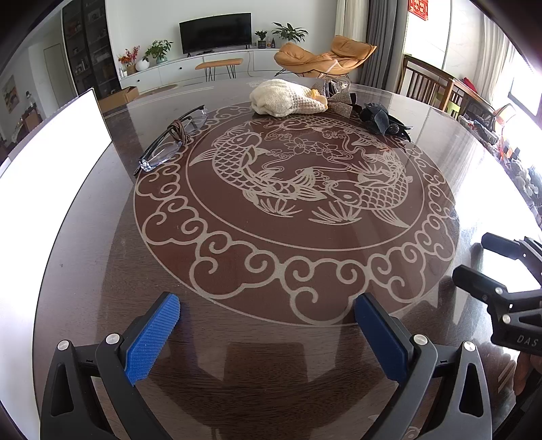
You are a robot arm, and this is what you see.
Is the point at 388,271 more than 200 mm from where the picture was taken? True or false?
false
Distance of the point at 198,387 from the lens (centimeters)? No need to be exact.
about 9 cm
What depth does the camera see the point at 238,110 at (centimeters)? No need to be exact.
about 26 cm
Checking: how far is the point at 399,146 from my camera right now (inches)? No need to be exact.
about 9 in
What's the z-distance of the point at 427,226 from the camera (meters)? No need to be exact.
about 0.15 m
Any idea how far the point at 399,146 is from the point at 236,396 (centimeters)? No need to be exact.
about 32 cm
